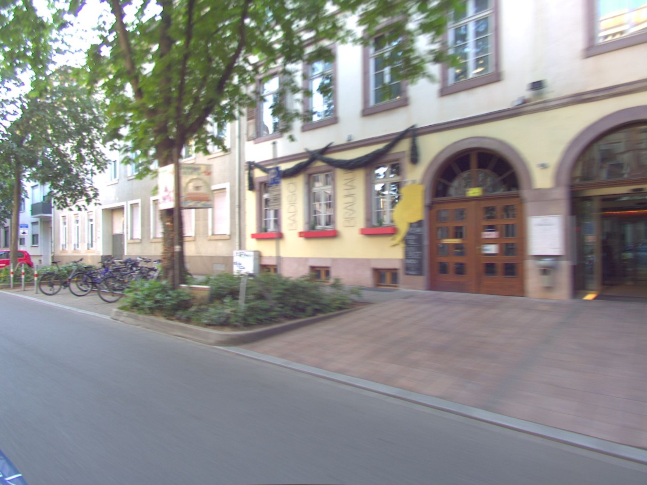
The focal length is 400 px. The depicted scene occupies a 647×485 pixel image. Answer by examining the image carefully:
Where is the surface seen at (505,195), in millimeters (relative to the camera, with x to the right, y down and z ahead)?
(4408, -1116, 10094)

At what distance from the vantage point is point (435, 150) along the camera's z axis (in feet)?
35.8

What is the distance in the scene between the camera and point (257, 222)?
49.9 feet

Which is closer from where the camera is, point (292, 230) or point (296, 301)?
point (296, 301)

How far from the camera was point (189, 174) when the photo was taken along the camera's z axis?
25.9ft

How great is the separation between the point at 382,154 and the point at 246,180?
6141 millimetres

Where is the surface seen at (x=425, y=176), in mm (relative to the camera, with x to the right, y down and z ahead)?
(2734, -1743, 11083)

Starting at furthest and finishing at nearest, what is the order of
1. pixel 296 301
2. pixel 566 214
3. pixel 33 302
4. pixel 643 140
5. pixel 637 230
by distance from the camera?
pixel 637 230
pixel 33 302
pixel 643 140
pixel 566 214
pixel 296 301

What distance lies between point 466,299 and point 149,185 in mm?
16886

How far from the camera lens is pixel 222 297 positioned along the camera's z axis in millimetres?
7837

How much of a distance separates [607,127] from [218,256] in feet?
43.6

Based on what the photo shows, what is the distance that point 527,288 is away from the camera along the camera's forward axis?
32.2ft

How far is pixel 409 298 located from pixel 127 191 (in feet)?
59.4

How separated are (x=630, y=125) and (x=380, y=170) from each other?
6060 mm

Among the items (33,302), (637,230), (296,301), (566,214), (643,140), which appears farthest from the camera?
(637,230)

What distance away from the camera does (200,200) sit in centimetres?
798

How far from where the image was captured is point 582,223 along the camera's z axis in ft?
34.0

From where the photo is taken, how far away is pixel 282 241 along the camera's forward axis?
1438cm

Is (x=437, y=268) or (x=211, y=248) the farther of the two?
(x=211, y=248)

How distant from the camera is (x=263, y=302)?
771cm

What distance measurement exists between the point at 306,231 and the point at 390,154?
3.79 metres

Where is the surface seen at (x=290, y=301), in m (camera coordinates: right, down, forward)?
(-0.63, 1.10, 7.69)
